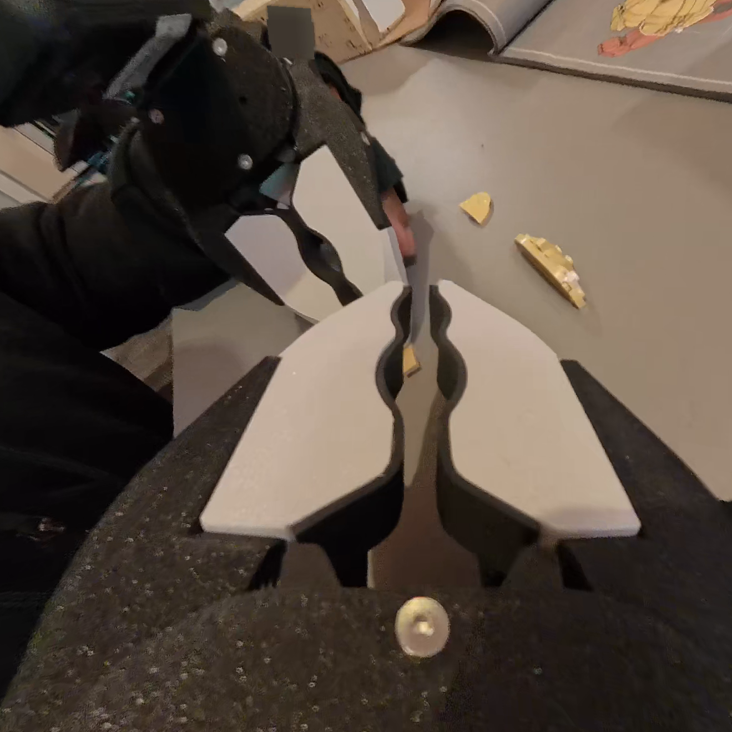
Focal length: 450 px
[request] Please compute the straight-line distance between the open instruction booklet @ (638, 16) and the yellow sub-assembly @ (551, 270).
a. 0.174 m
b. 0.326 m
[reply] a
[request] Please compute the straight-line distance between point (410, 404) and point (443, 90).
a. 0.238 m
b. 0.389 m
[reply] a
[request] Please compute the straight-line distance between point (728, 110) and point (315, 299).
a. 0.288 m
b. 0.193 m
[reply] b
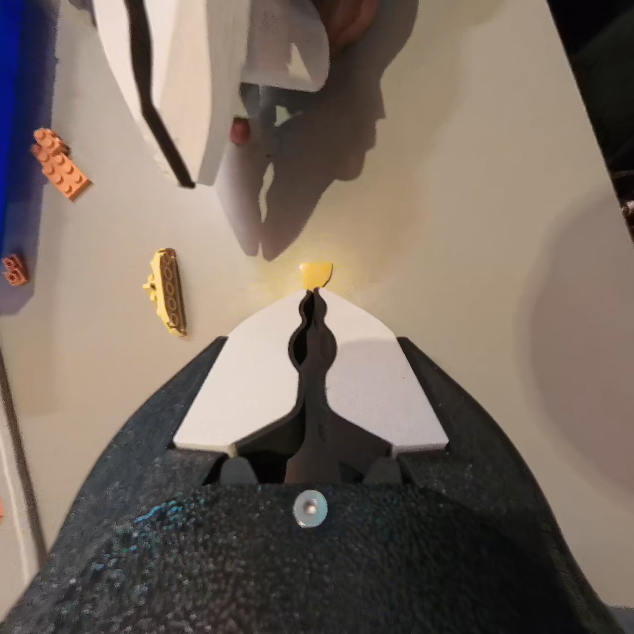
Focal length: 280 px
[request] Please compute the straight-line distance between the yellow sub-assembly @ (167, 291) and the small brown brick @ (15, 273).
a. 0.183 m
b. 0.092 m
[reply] b
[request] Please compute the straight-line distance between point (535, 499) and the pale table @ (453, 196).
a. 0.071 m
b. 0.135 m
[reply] b
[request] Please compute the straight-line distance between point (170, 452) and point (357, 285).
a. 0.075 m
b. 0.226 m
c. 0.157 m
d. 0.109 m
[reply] d
